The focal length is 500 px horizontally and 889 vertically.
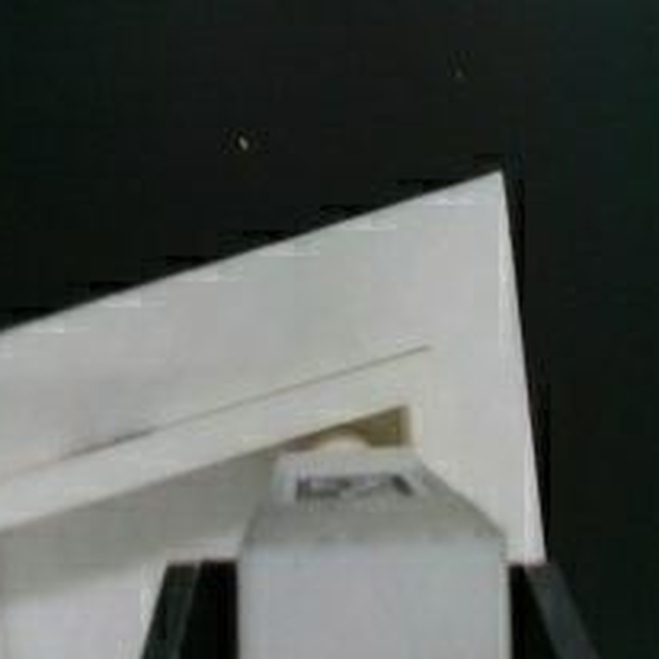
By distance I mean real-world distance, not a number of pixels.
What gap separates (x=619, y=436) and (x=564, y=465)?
0.015 meters

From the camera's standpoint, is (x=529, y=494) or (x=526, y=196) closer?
(x=529, y=494)

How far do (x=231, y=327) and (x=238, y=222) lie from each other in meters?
0.036

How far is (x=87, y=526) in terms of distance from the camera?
152mm

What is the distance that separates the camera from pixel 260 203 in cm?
15.3

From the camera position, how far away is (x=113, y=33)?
15.7cm

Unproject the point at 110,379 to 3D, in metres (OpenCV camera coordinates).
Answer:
(-0.054, 0.007, 0.126)

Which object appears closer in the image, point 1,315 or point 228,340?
point 228,340

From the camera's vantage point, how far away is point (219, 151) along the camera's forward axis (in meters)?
0.154

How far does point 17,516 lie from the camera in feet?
0.420

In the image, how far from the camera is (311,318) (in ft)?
0.397

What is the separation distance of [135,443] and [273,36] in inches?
3.06

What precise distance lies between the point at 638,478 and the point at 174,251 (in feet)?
0.457

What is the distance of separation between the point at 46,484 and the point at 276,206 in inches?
2.92

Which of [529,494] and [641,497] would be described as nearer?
[529,494]

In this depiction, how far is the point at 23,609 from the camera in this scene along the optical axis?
0.494ft

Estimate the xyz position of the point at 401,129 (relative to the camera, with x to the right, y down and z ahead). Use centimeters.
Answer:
(2.1, -3.3, 14.9)

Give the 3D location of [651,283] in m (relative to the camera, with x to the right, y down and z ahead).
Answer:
(0.090, -0.007, 0.142)

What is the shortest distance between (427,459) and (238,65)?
0.088m

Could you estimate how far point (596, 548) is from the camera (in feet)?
0.470

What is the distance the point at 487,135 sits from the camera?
147 mm
